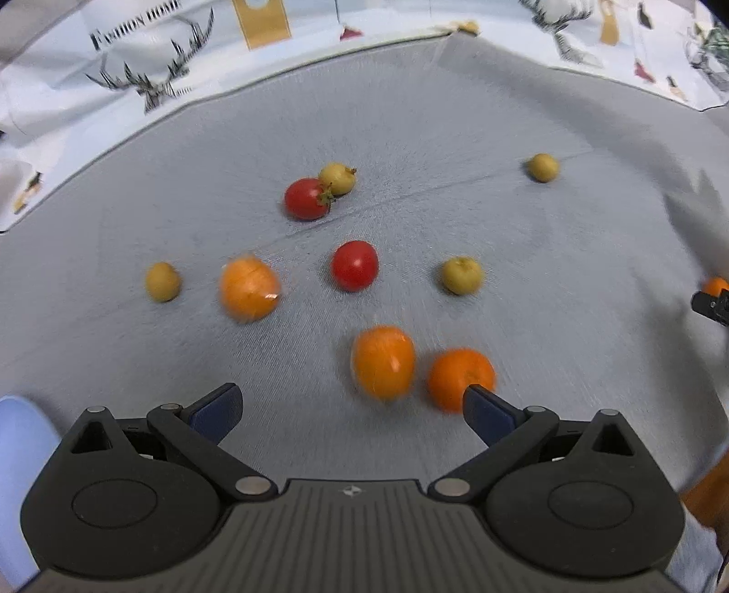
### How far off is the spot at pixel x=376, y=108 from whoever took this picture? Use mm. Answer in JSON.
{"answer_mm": 271}

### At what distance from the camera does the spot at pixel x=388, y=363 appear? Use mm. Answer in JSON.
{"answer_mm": 174}

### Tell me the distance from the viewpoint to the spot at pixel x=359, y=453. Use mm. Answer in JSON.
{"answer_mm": 172}

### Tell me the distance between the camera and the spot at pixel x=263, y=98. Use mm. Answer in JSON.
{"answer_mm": 282}

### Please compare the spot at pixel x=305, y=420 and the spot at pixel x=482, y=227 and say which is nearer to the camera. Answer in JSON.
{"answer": "spot at pixel x=305, y=420"}

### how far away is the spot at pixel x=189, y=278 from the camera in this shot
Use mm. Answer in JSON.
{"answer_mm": 217}

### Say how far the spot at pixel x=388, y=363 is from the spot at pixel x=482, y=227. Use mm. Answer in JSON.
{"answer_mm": 124}

